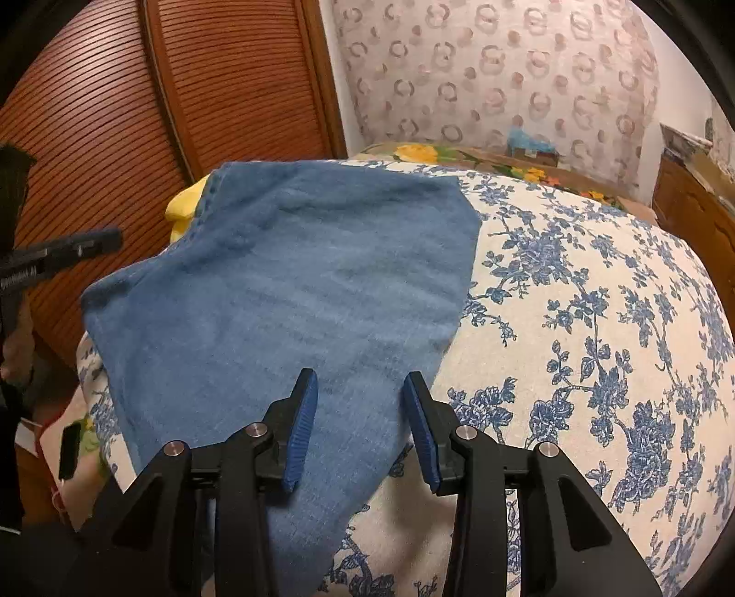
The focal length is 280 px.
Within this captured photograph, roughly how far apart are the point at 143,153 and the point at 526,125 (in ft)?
6.74

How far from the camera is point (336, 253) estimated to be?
0.574 ft

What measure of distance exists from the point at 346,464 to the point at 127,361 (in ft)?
0.51

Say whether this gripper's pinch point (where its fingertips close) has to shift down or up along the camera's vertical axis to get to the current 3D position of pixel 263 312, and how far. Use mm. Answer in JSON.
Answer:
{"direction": "up", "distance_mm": 32}

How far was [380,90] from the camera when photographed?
166.7 centimetres

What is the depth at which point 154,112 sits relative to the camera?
52.9 centimetres

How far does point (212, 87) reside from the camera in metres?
0.62

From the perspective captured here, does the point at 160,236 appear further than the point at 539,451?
Yes

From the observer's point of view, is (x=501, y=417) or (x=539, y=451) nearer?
(x=539, y=451)

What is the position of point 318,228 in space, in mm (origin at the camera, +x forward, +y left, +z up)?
(187, 27, 52)

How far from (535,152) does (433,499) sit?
6.261 feet

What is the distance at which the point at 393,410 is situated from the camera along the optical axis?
0.12 metres

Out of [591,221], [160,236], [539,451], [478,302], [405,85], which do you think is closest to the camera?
[539,451]

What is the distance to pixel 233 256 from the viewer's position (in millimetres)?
191

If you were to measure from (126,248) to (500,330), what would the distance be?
915 mm

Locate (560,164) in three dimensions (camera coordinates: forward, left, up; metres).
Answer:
(1.382, -1.364, 0.952)

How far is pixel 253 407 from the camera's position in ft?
0.41

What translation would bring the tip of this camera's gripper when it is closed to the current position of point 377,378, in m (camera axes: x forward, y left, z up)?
(0.001, -0.008, 0.002)

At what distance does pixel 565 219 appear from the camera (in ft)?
0.74

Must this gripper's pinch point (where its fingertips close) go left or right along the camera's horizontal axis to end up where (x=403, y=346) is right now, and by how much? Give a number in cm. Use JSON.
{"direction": "right", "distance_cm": 2.1}

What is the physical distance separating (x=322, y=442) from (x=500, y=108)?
2081 millimetres

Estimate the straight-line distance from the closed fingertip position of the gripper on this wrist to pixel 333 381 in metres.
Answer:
0.01

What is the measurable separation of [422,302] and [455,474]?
0.336ft

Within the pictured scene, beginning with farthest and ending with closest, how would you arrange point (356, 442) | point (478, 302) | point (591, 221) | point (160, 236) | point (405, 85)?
1. point (405, 85)
2. point (160, 236)
3. point (591, 221)
4. point (478, 302)
5. point (356, 442)

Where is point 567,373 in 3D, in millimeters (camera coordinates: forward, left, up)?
(126, -119, -39)

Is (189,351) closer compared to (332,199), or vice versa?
(189,351)

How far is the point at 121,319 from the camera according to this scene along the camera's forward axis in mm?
158
